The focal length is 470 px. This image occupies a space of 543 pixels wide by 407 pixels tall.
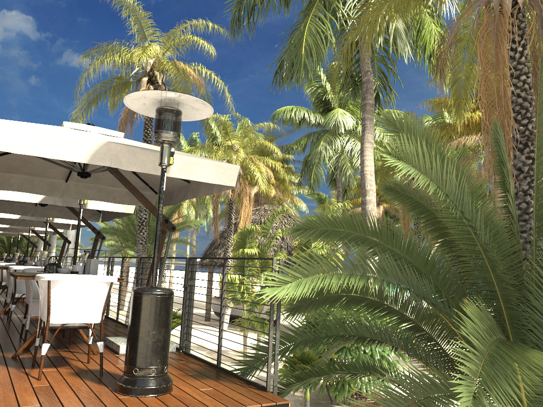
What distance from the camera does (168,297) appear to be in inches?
134

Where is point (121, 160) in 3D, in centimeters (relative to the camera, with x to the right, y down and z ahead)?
(-126, -28, 393)

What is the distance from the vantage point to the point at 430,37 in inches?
577

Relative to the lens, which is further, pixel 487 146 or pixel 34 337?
pixel 487 146

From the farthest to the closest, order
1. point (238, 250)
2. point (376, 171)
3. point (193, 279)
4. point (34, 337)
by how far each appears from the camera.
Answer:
point (376, 171) → point (238, 250) → point (193, 279) → point (34, 337)

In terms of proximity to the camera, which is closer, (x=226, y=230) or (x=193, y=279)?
(x=193, y=279)

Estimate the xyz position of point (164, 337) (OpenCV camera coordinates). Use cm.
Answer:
(-76, 102, 336)

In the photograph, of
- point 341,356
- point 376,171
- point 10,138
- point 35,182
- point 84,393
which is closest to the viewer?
point 84,393

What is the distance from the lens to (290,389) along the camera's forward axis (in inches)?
179

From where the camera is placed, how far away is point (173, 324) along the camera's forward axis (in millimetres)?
15401

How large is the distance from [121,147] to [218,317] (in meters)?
23.7

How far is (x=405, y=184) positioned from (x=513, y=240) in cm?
155

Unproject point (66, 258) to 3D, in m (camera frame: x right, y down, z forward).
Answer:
(-5.11, 1.60, 11.70)

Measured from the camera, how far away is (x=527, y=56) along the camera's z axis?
670 cm

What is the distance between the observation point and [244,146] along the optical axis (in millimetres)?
21787

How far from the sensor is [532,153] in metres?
6.43

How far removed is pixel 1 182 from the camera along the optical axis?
553 centimetres

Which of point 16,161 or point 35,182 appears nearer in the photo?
point 16,161

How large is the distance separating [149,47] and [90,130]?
530 inches

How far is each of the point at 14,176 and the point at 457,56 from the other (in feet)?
27.0

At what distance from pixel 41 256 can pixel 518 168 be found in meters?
6.07

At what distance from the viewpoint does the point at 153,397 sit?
321 cm

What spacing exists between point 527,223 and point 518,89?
6.26ft
